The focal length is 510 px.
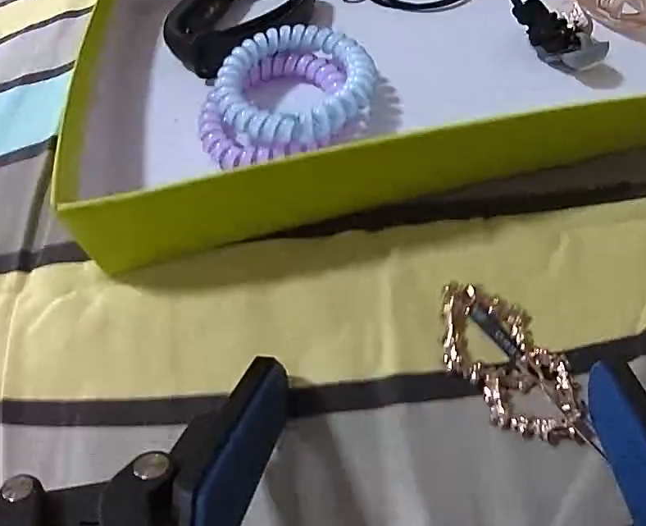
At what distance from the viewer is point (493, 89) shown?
0.547 feet

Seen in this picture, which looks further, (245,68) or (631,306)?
(245,68)

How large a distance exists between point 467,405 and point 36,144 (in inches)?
7.38

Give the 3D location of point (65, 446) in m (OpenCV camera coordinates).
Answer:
(-0.076, 0.052, 0.124)

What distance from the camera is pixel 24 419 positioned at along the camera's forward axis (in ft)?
0.42

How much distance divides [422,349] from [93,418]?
9.4cm

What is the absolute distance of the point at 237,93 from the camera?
153 mm

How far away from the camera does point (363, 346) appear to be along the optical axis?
129 mm

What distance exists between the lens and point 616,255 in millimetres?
133

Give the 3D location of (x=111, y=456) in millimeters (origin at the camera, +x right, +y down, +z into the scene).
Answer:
(-60, 52, 122)

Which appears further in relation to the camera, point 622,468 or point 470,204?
point 470,204

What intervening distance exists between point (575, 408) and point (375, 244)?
0.07m

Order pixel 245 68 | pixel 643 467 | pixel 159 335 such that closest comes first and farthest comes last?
1. pixel 643 467
2. pixel 159 335
3. pixel 245 68

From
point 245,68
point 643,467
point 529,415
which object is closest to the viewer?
point 643,467

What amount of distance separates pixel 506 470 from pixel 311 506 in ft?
0.16

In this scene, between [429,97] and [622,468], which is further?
[429,97]

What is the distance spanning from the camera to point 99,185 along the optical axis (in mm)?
150

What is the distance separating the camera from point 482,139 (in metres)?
0.13

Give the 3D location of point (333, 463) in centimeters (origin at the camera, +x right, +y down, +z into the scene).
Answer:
(0.1, 4.8, 11.6)

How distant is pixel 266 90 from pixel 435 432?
0.13 m

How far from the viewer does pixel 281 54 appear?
0.554ft

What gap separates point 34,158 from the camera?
0.18 meters

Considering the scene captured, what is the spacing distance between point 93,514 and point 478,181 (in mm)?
132
